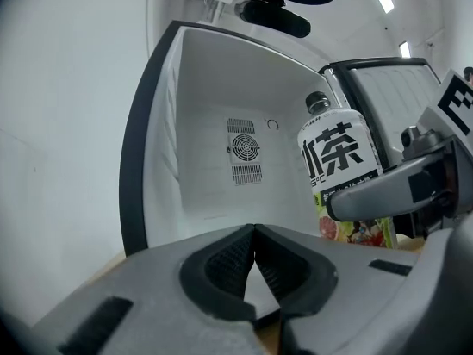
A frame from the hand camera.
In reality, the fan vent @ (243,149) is 3 in wide.
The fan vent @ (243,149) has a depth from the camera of 14 in.
